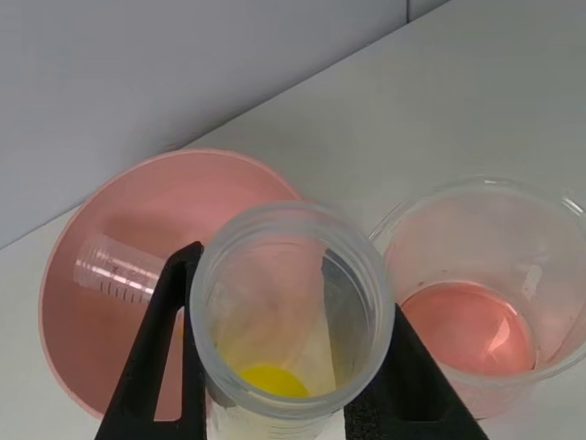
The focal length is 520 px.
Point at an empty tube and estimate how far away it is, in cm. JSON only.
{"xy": [114, 272], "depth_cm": 28.7}
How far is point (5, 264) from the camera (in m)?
0.39
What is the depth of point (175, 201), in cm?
30.6
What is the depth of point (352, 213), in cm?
32.4
